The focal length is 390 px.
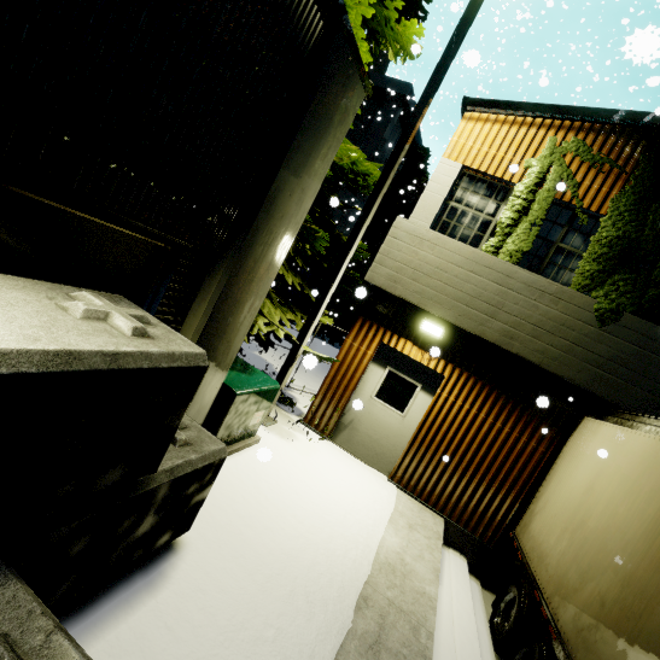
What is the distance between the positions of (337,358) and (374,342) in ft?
3.03

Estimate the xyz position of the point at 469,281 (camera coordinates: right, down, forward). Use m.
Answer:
(2.75, -0.95, 7.65)

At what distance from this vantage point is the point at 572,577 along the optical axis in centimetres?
466

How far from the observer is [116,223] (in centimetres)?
293

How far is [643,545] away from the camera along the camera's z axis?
383 centimetres

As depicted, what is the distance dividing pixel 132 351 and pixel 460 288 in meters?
6.80

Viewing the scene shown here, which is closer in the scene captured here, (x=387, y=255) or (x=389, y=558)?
(x=389, y=558)

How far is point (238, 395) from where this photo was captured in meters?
5.16

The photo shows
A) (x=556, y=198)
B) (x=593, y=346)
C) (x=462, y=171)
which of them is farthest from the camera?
(x=462, y=171)

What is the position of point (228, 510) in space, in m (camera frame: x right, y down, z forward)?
(-1.20, 2.13, 4.50)

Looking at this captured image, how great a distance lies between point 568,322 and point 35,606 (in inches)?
312

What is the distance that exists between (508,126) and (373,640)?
879 centimetres

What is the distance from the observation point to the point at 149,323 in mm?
2524

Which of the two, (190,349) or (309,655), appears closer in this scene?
(190,349)

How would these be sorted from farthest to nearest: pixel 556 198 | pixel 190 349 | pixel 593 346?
pixel 556 198
pixel 593 346
pixel 190 349

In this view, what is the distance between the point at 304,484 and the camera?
598 centimetres

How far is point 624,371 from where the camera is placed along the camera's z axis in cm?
676

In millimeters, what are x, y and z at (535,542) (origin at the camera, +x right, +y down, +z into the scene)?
(3243, 3365, 6120)

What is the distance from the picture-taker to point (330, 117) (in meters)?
4.20

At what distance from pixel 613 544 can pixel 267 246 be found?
5063mm

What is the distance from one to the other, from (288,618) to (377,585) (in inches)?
68.5

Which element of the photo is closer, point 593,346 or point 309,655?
point 309,655

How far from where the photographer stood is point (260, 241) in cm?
419
